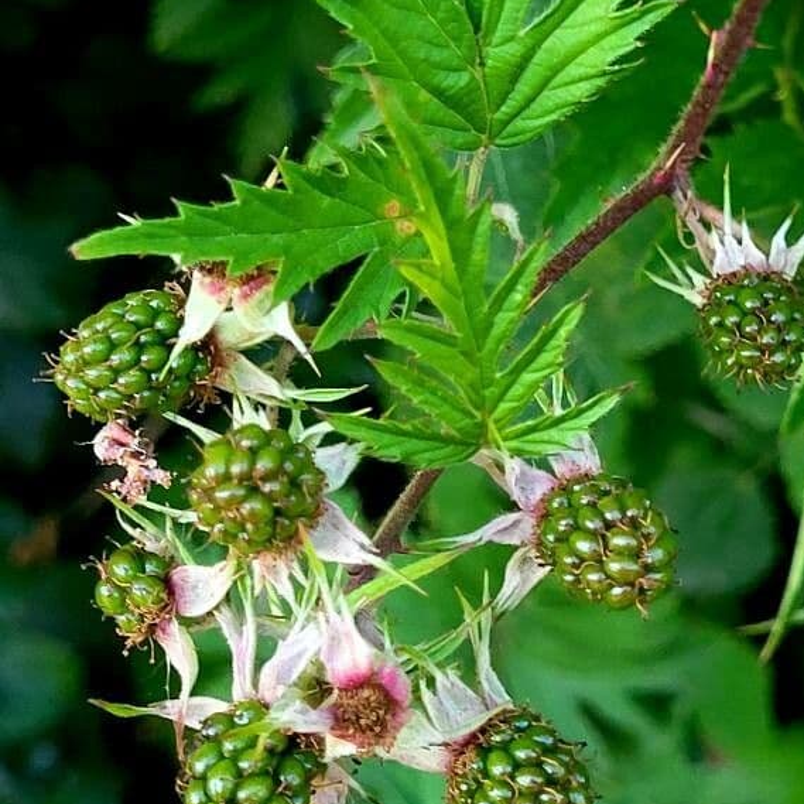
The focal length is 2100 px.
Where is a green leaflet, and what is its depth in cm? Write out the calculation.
Location: (466, 337)
Edges: (390, 102), (486, 447)
Span in the image = sqrt((486 - 390)**2 + (447 - 102)**2) = 358 px
Actual span ~ 3.4 cm
Depth = focal length * actual span / span in the image = 2100 * 3.4 / 358 = 19.9 cm
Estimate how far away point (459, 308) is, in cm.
19.9
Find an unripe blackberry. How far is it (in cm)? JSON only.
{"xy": [245, 786], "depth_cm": 19.6}
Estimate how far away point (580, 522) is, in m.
0.203
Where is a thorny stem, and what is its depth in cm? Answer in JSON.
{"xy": [673, 151], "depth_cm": 23.7}
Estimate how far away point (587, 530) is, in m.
0.202
